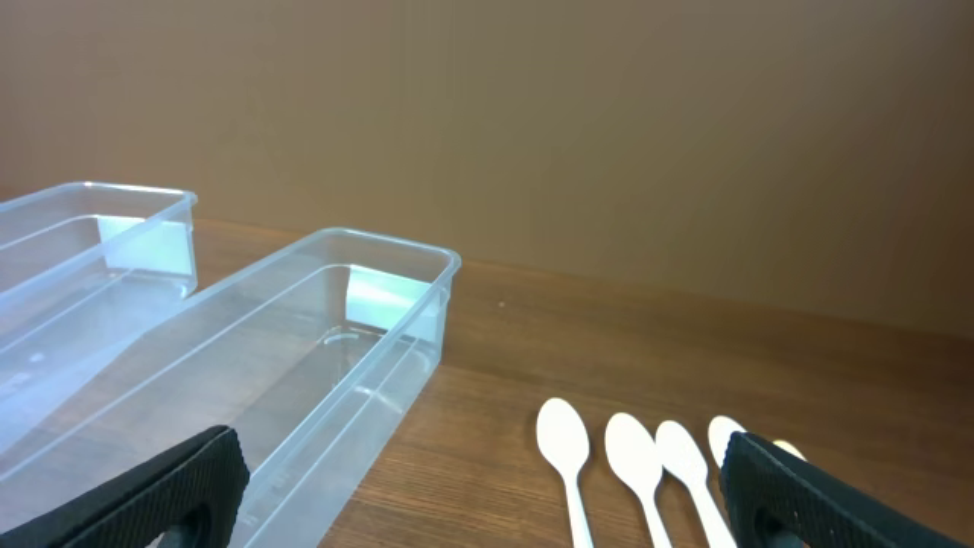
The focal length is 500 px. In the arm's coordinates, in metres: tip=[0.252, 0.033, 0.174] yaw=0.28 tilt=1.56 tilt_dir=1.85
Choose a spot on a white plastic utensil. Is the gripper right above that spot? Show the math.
White plastic utensil: at (681, 455)
Going straight down, the gripper lands: below the image
Offset right in the image ≈ 0.157 m
Offset up in the image ≈ 0.190 m
Image right, in the arm's axes = (cos(yaw), sin(yaw)) = (cos(0.28), sin(0.28)) = (0.961, 0.276)
Image up, in the arm's axes = (-sin(yaw), cos(yaw)) = (-0.276, 0.961)
Move = offset right * image right + offset up * image up = 0.157 * (0.961, 0.276) + 0.190 * (-0.276, 0.961) = (0.098, 0.226) m
New position = tip + move = (0.252, 0.033) + (0.098, 0.226) = (0.350, 0.259) m
Distance to move = sqrt(0.098^2 + 0.226^2) = 0.246 m
Lined up (within 0.02 m)? 0.246 >= 0.02, so no
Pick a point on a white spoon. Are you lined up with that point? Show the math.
White spoon: at (563, 436)
Going straight down, the gripper lands: below the image
Offset right in the image ≈ 0.075 m
Offset up in the image ≈ 0.203 m
Image right, in the arm's axes = (cos(yaw), sin(yaw)) = (cos(0.28), sin(0.28)) = (0.961, 0.276)
Image up, in the arm's axes = (-sin(yaw), cos(yaw)) = (-0.276, 0.961)
Move = offset right * image right + offset up * image up = 0.075 * (0.961, 0.276) + 0.203 * (-0.276, 0.961) = (0.016, 0.216) m
New position = tip + move = (0.252, 0.033) + (0.016, 0.216) = (0.268, 0.249) m
Distance to move = sqrt(0.016^2 + 0.216^2) = 0.217 m
Lined up (within 0.02 m)? 0.217 >= 0.02, so no
